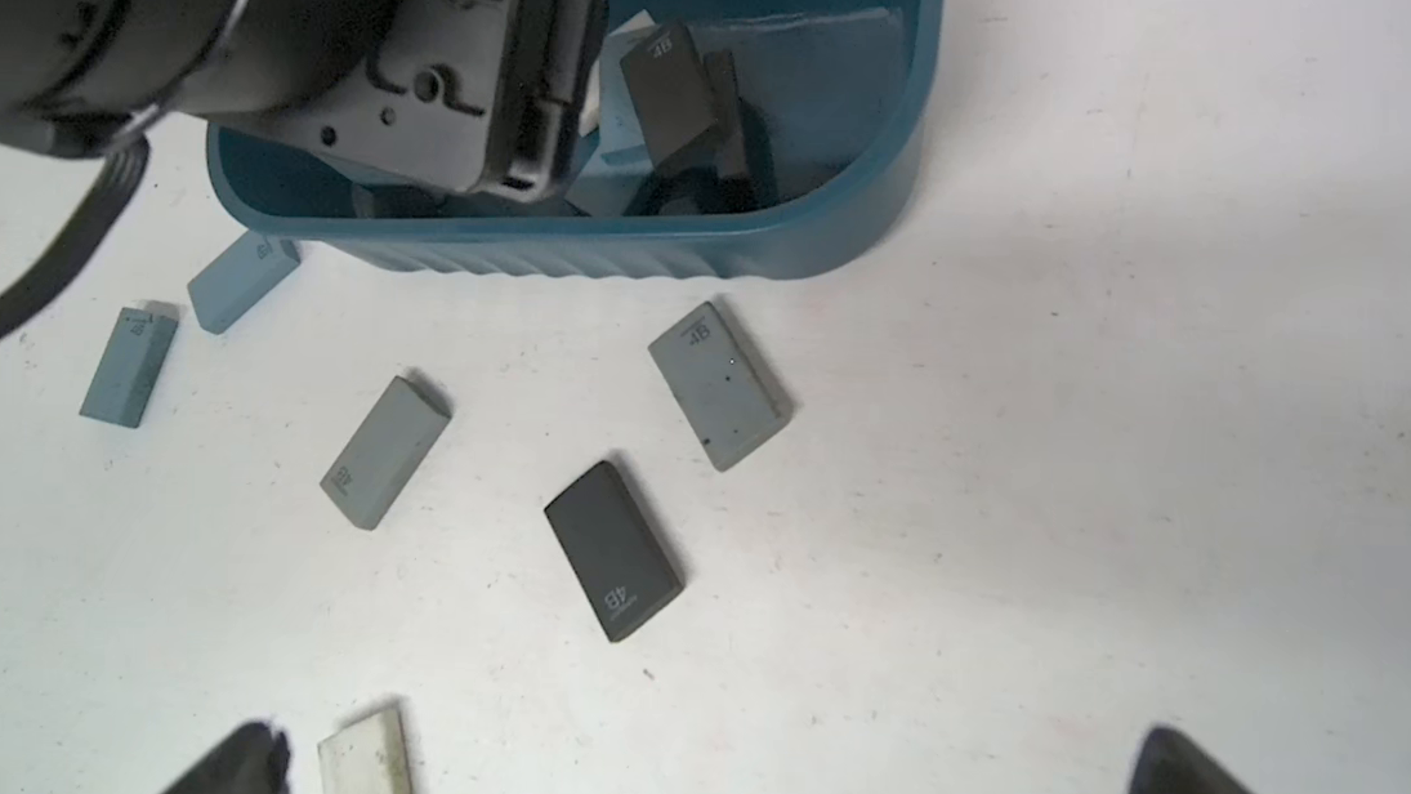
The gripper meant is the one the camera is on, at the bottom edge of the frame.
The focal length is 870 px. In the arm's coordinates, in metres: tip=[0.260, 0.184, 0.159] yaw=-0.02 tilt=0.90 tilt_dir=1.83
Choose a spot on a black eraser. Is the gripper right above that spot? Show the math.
Black eraser: at (599, 526)
Where the gripper would land: (888, 716)
Gap right in the image ≈ -0.082 m
Gap up in the image ≈ 0.047 m
Image right, in the arm's axes = (cos(yaw), sin(yaw)) = (cos(-0.02), sin(-0.02)) = (1.000, -0.020)
Image up, in the arm's axes = (-sin(yaw), cos(yaw)) = (0.020, 1.000)
Move = gap right × image right + gap up × image up = -0.082 × (1.000, -0.020) + 0.047 × (0.020, 1.000) = (-0.081, 0.049) m
Goal = tip + move = (0.260, 0.184) + (-0.081, 0.049) = (0.179, 0.233) m
Length of the move = √((-0.081)² + 0.049²) = 0.095 m
Lined up (within 0.02 m)? 0.095 ≥ 0.02, so no
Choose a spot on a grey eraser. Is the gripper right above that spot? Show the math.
Grey eraser: at (393, 440)
Where the gripper would land: (888, 716)
Gap right in the image ≈ -0.163 m
Gap up in the image ≈ 0.078 m
Image right, in the arm's axes = (cos(yaw), sin(yaw)) = (cos(-0.02), sin(-0.02)) = (1.000, -0.020)
Image up, in the arm's axes = (-sin(yaw), cos(yaw)) = (0.020, 1.000)
Move = gap right × image right + gap up × image up = -0.163 × (1.000, -0.020) + 0.078 × (0.020, 1.000) = (-0.161, 0.081) m
Goal = tip + move = (0.260, 0.184) + (-0.161, 0.081) = (0.099, 0.265) m
Length of the move = √((-0.161)² + 0.081²) = 0.180 m
Lined up (within 0.02 m)? 0.180 ≥ 0.02, so no
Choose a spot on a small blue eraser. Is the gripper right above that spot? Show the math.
Small blue eraser: at (135, 348)
Where the gripper would land: (888, 716)
Gap right in the image ≈ -0.296 m
Gap up in the image ≈ 0.123 m
Image right, in the arm's axes = (cos(yaw), sin(yaw)) = (cos(-0.02), sin(-0.02)) = (1.000, -0.020)
Image up, in the arm's axes = (-sin(yaw), cos(yaw)) = (0.020, 1.000)
Move = gap right × image right + gap up × image up = -0.296 × (1.000, -0.020) + 0.123 × (0.020, 1.000) = (-0.294, 0.129) m
Goal = tip + move = (0.260, 0.184) + (-0.294, 0.129) = (-0.034, 0.313) m
Length of the move = √((-0.294)² + 0.129²) = 0.321 m
Lined up (within 0.02 m)? 0.321 ≥ 0.02, so no
